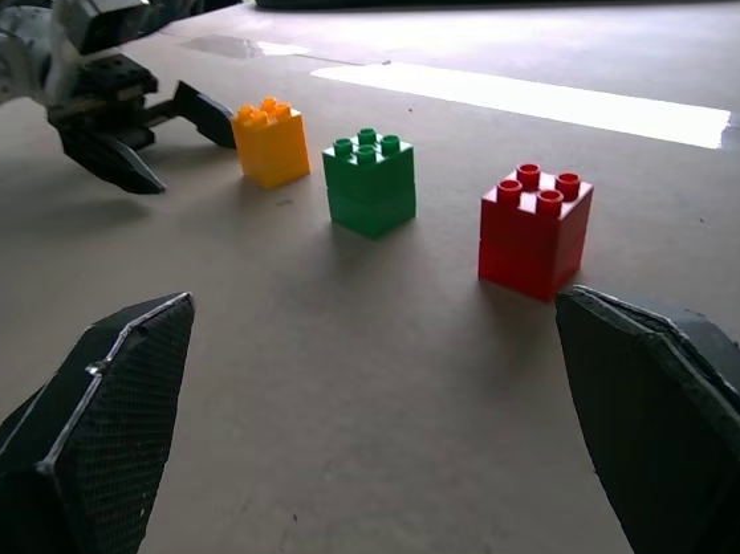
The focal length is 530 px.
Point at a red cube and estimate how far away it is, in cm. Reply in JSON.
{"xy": [535, 228], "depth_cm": 19.1}
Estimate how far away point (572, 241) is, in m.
0.197
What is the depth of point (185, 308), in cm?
10.1
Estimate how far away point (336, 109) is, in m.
0.394
